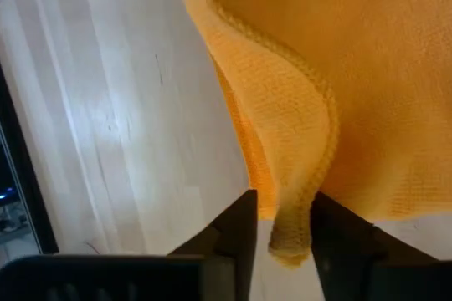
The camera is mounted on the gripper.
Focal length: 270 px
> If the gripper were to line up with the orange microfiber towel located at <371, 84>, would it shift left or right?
right
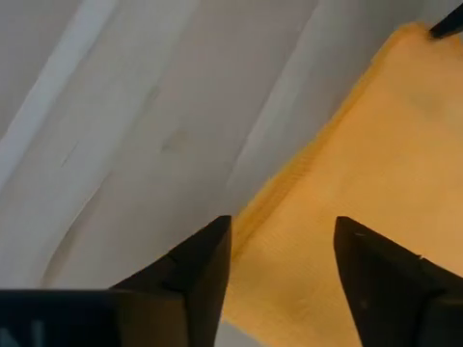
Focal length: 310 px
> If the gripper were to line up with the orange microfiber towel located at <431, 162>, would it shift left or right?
right
